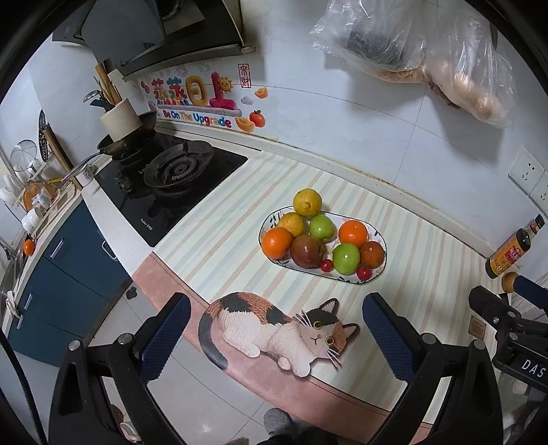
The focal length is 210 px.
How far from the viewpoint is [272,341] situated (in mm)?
350

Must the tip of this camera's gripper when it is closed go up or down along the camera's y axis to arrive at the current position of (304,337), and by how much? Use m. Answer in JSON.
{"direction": "down", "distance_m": 0.158}

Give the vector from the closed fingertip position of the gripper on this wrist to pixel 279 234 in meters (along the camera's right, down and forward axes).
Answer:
(0.007, -0.031, 0.261)

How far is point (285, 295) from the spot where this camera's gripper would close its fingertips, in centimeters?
28.5

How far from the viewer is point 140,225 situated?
1.711ft

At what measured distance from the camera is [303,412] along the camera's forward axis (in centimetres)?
26.6

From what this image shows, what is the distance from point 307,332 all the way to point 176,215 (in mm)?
442

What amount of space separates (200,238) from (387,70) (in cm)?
54.6

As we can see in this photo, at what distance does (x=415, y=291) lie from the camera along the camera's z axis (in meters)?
0.38

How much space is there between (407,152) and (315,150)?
0.874 feet

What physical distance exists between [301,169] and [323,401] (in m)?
0.59

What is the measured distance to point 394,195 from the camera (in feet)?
1.66

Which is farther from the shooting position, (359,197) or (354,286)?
(359,197)

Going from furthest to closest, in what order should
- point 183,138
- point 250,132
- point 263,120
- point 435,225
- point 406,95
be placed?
point 183,138 → point 250,132 → point 263,120 → point 435,225 → point 406,95

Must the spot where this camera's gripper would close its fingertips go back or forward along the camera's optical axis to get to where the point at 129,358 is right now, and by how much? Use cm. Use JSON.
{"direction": "back", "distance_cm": 7.7}

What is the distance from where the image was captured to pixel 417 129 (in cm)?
34.6

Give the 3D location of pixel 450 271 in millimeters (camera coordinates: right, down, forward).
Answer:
(443, 100, 388)

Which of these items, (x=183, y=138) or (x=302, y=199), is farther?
(x=183, y=138)

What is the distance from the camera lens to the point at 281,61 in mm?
399

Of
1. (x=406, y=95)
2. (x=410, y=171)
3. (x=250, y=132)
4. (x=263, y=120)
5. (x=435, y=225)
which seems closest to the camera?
(x=406, y=95)

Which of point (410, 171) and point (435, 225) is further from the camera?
point (435, 225)

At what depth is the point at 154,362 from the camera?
0.215ft

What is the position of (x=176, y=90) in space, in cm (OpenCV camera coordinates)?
(-41.9, -60.2, 66.5)

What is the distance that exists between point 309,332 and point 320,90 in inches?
21.06

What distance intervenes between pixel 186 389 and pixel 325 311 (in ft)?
3.51

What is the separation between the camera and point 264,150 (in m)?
0.68

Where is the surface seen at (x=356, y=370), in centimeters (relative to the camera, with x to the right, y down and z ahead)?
(14.8, 25.3, 30.3)
